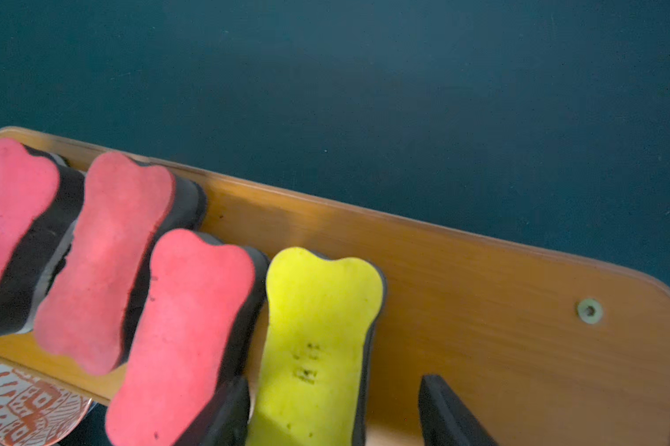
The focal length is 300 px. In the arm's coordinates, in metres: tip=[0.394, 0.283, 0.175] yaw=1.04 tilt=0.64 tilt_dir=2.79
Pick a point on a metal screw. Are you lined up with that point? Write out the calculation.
Metal screw: pixel (590, 310)
Where the gripper would land if lowered straight down: (338, 401)
Error right in the image ≈ 0.087 m
Error up in the image ≈ 0.026 m
Image right, in the arm's axes = (cos(yaw), sin(yaw)) = (cos(1.04), sin(1.04)) = (0.506, 0.862)
Image up, in the arm's axes = (-sin(yaw), cos(yaw)) = (-0.862, 0.506)
Move = error right × image right + error up × image up = 0.087 × (0.506, 0.862) + 0.026 × (-0.862, 0.506) = (0.022, 0.088) m
New position = tip + move = (0.394, 0.283) + (0.022, 0.088) = (0.416, 0.371) m
Length of the move = √(0.022² + 0.088²) = 0.091 m
Lined up (within 0.02 m)? 0.091 ≥ 0.02, so no
